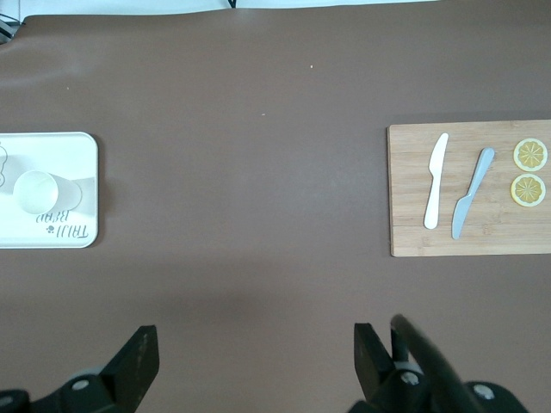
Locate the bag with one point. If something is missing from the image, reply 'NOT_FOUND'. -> NOT_FOUND
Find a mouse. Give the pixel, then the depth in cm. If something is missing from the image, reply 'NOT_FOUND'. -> NOT_FOUND
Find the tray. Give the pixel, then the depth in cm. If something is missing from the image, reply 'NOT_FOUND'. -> (43, 145), 64 cm
